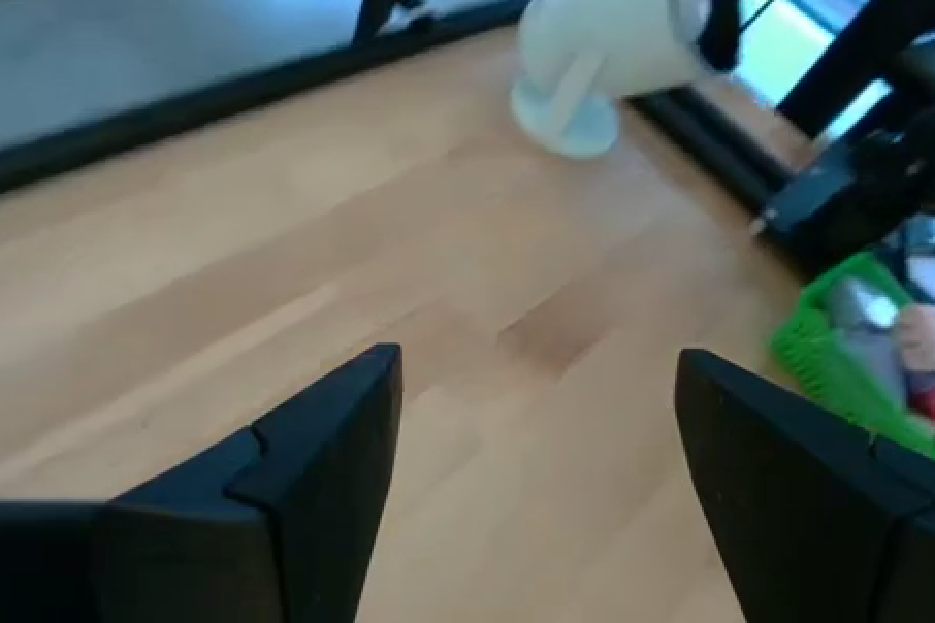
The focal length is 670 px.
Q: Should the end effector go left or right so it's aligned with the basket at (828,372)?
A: Right
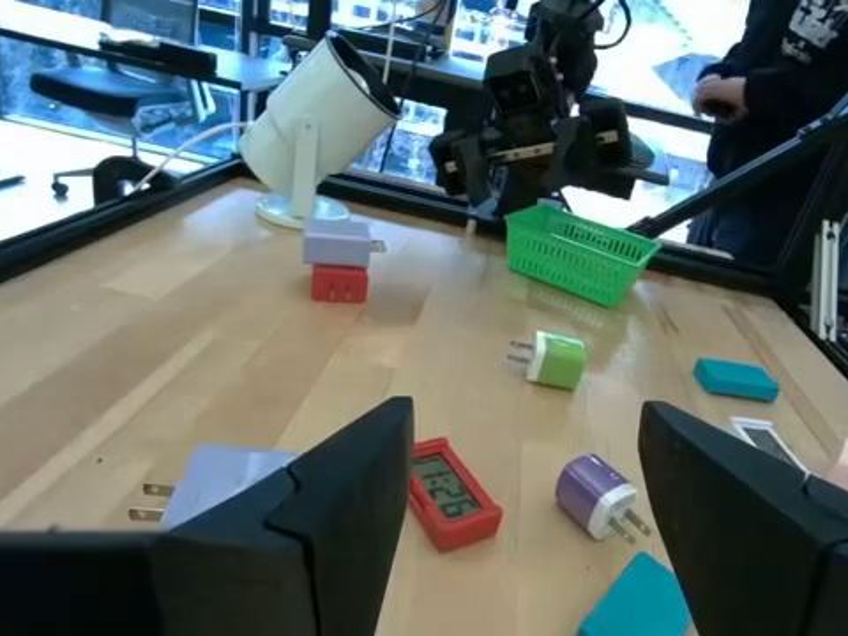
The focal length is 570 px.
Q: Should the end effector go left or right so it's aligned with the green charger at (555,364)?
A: Right
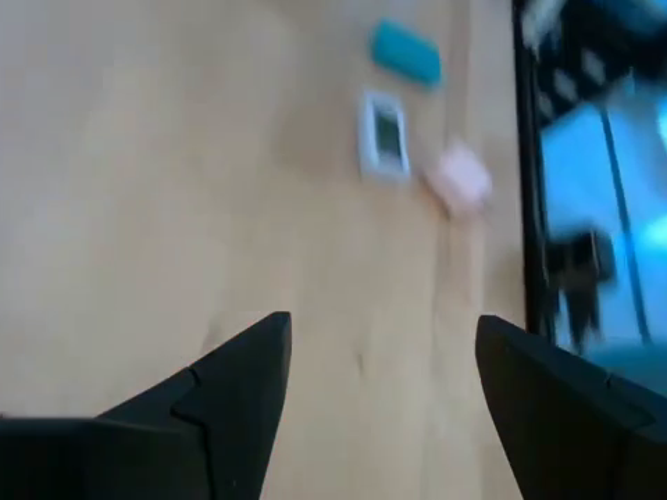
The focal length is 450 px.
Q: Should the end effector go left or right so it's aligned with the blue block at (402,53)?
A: Right
